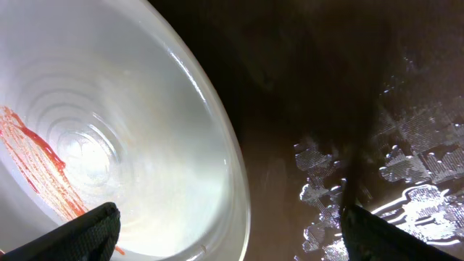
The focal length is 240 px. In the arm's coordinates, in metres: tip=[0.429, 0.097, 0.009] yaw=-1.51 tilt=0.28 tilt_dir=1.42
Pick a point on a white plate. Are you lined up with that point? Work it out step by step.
White plate: at (145, 130)
Going straight down, the gripper lands at: (238, 193)
Error right in the picture ≈ -0.048 m
Error up in the picture ≈ 0.025 m
Picture right, in the arm's axes = (cos(yaw), sin(yaw)) = (cos(-1.51), sin(-1.51)) = (0.061, -0.998)
Picture up, in the arm's axes = (-sin(yaw), cos(yaw)) = (0.998, 0.061)
Move = error right * picture right + error up * picture up = -0.048 * (0.061, -0.998) + 0.025 * (0.998, 0.061) = (0.022, 0.049) m
New position = tip + move = (0.429, 0.097) + (0.022, 0.049) = (0.451, 0.146) m
Length of the move = sqrt(0.022^2 + 0.049^2) = 0.054 m
Lined up (within 0.02 m)? 0.054 >= 0.02, so no
